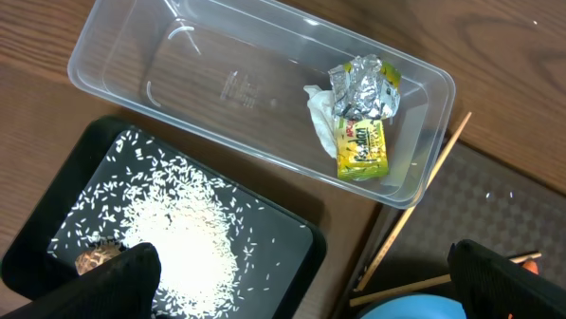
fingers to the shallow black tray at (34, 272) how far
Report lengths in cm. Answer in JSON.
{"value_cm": 36.5}
